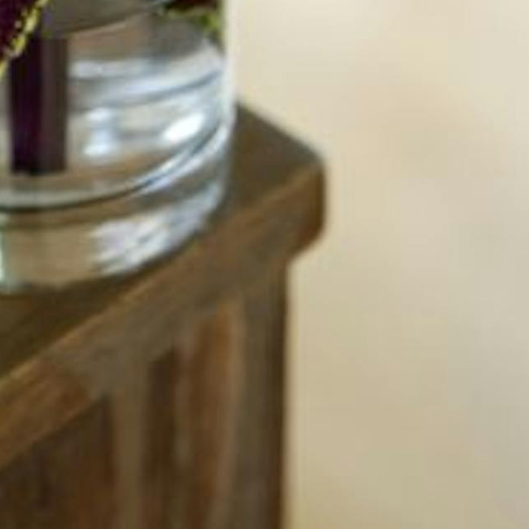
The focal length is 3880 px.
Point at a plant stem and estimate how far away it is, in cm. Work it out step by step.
Position in the image: (39, 107)
Edges: (36, 175), (42, 36)
Size in pixels = sqrt((42 - 36)^2 + (175 - 36)^2) = 139 px
True size ≈ 3.1 cm
Distance from the camera = focal length * true size / size in pixels = 3880 * 3.1 / 139 = 86.5 cm
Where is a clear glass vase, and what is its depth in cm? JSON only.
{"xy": [85, 108], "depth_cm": 86.7}
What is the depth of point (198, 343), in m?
0.948
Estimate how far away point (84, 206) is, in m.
0.881
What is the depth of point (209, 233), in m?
0.912
